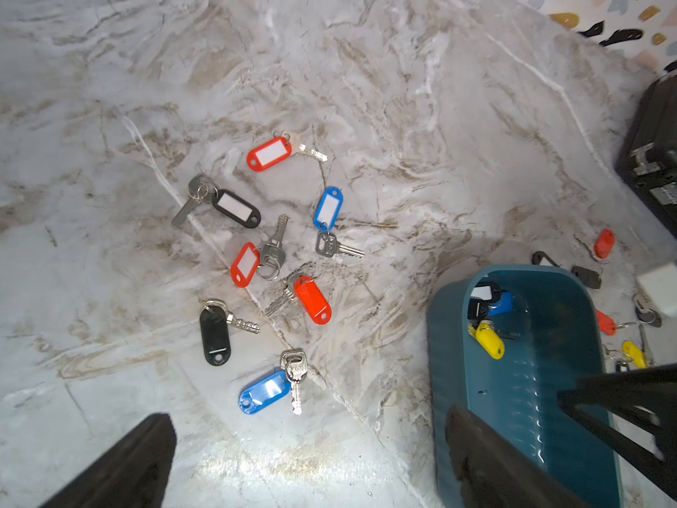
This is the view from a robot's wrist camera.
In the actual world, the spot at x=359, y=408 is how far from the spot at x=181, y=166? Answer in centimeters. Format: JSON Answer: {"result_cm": 27.3}
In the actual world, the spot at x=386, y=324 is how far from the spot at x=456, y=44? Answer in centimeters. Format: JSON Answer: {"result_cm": 36.3}
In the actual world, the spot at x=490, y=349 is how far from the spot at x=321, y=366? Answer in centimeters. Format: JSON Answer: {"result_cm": 19.3}
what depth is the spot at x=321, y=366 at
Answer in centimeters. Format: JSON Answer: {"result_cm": 26.8}
